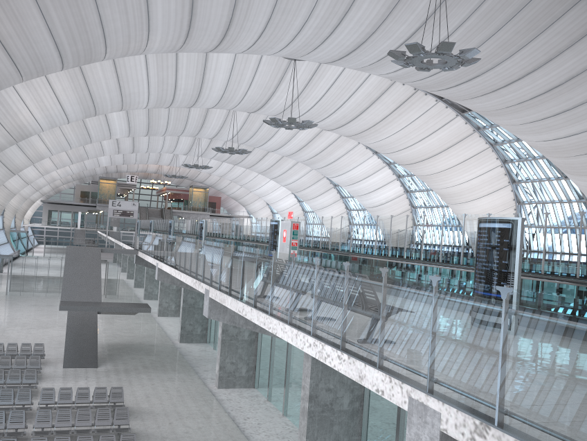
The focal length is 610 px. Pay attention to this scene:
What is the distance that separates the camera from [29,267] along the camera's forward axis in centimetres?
4974

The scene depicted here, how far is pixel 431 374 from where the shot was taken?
5.46m

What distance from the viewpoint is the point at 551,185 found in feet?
166

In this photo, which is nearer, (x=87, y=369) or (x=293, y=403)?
(x=293, y=403)

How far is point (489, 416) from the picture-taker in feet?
15.3

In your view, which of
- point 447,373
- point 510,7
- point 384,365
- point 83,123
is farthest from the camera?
point 83,123

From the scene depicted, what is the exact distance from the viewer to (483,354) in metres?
4.80

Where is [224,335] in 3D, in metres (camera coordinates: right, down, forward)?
(-2.81, 4.71, 25.03)

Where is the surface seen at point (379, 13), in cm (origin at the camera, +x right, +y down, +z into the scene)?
(432, -1035, 3087)

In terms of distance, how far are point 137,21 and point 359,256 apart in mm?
17425

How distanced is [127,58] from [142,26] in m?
14.1

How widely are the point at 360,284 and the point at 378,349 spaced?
83cm

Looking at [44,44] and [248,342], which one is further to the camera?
[44,44]

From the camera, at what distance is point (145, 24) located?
29002 millimetres

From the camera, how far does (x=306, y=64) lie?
151 feet

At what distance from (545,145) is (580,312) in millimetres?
41320

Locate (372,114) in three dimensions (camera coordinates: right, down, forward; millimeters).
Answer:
(6645, -8847, 51545)

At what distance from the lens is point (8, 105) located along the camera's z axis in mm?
41922

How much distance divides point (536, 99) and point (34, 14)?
27956mm

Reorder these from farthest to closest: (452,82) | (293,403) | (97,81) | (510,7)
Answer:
1. (97,81)
2. (452,82)
3. (510,7)
4. (293,403)

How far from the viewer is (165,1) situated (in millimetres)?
27730

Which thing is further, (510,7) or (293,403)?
(510,7)

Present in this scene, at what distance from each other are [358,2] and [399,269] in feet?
61.3
